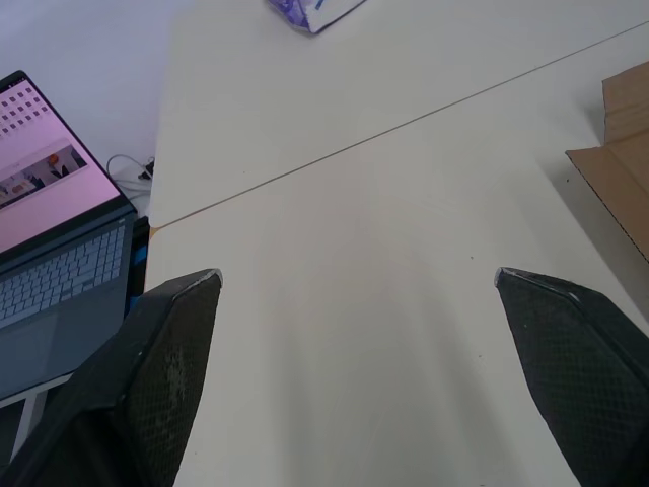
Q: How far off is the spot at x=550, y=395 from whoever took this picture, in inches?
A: That's 3.1 inches.
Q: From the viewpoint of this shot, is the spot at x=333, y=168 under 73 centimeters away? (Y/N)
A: Y
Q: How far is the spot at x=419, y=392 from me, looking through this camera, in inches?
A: Close to 8.1 inches.
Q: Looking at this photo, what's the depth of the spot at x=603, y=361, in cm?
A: Looks like 6.3 centimeters.
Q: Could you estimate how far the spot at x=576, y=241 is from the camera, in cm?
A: 22.3 centimeters.
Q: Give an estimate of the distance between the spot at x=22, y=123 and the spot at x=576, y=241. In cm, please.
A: Somewhere around 77.6 centimeters.
